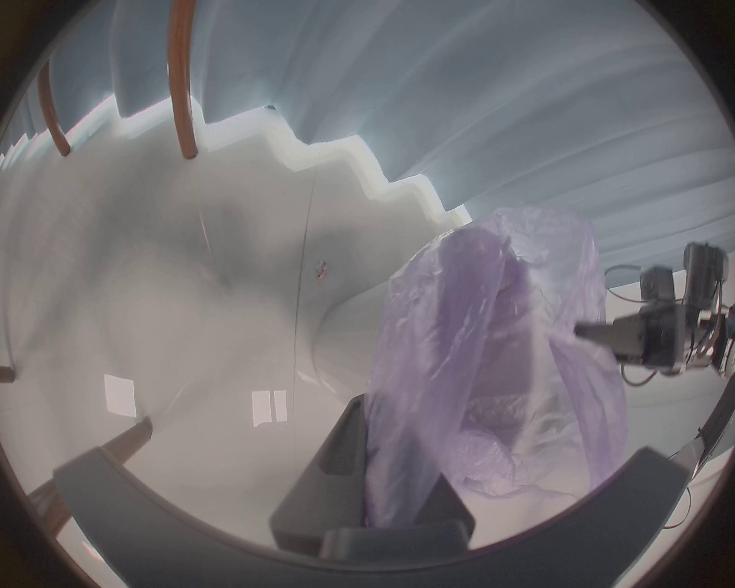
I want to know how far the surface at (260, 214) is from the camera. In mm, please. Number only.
281
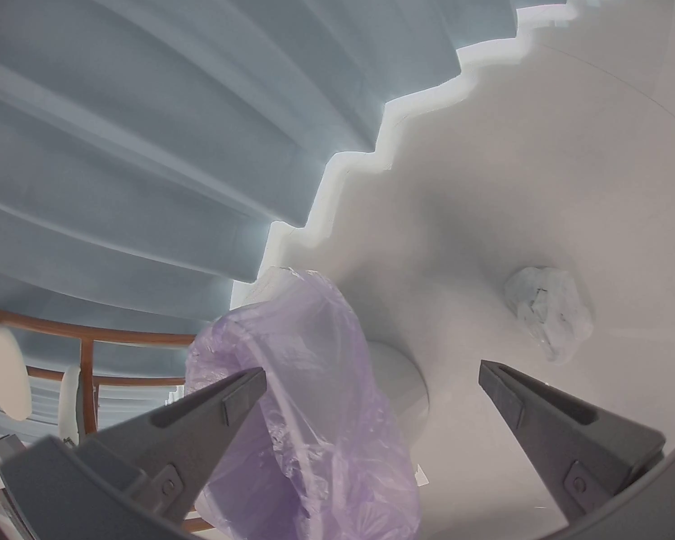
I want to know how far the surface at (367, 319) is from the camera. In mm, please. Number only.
383
